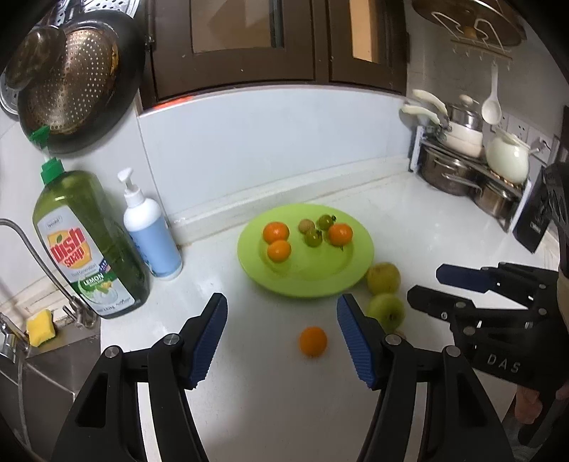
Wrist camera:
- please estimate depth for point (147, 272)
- Point (147, 272) has a depth from the camera of 32.6 centimeters.
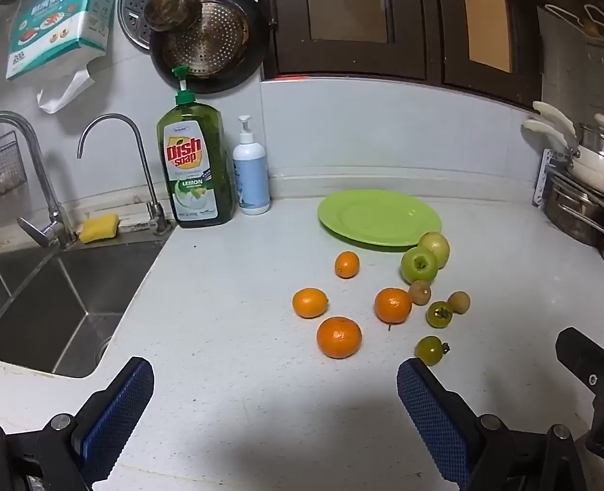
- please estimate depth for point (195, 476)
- Point (195, 476) has a depth from the camera of 16.5 centimeters.
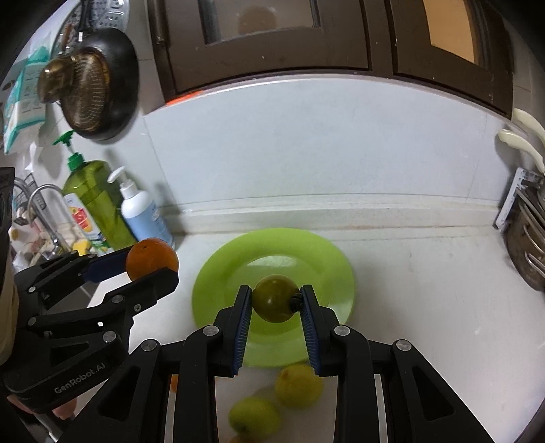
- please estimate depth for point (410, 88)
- Point (410, 88) has a depth from the camera of 19.6 centimeters.
